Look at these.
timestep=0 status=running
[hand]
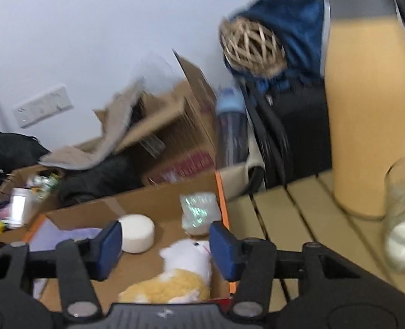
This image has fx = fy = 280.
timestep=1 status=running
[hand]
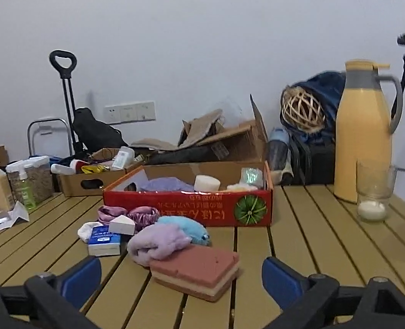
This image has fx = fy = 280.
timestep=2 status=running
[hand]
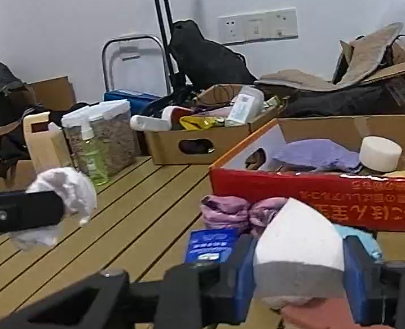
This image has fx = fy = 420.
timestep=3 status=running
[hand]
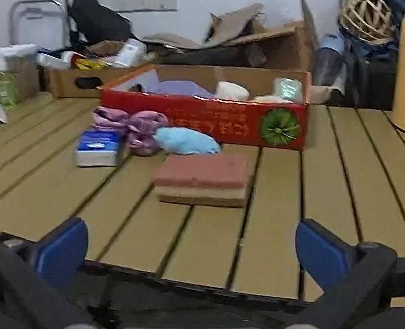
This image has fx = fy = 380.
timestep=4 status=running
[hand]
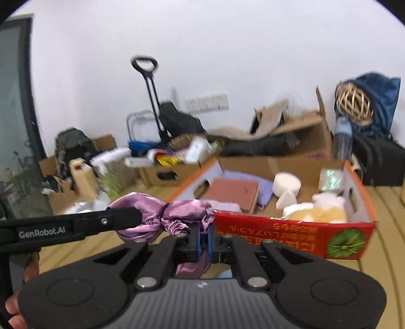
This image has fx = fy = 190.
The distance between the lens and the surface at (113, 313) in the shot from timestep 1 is 289 mm.
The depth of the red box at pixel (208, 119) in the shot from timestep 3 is 548 mm.
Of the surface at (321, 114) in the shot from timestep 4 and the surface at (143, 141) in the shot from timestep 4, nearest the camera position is the surface at (321, 114) in the shot from timestep 4.
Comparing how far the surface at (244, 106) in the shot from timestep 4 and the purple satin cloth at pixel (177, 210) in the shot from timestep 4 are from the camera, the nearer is the purple satin cloth at pixel (177, 210) in the shot from timestep 4.
